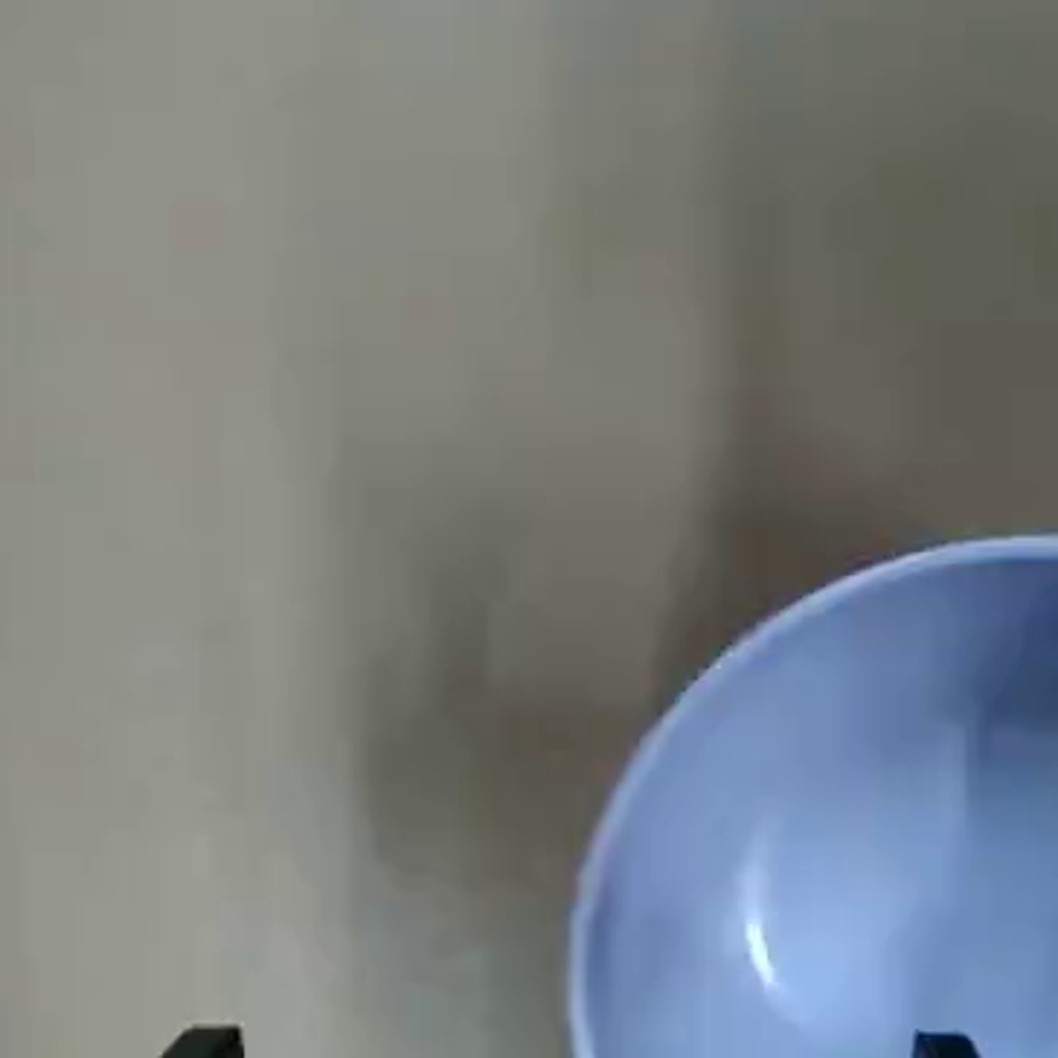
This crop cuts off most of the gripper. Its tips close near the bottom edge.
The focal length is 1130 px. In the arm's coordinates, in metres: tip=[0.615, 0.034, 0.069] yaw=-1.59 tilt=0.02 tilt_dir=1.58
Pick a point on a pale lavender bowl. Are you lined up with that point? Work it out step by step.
Pale lavender bowl: pixel (1047, 931)
Where the gripper would land: (600, 976)
Gap right in the picture ≈ 0.084 m
Gap up in the picture ≈ -0.005 m, ignoring height (the point only appears above the landing spot because of the viewpoint)
Picture right, in the arm's axes = (cos(yaw), sin(yaw)) = (cos(-1.59), sin(-1.59)) = (-0.019, -1.000)
Picture up, in the arm's axes = (-sin(yaw), cos(yaw)) = (1.000, -0.019)
Move = gap right × picture right + gap up × picture up = 0.084 × (-0.019, -1.000) + (-0.005) × (1.000, -0.019) = (-0.007, -0.084) m
Target = tip + move = (0.615, 0.034) + (-0.007, -0.084) = (0.608, -0.050) m
Distance to move = √((-0.007)² + (-0.084)²) = 0.084 m
Lined up (within 0.02 m)? 0.084 ≥ 0.02, so no
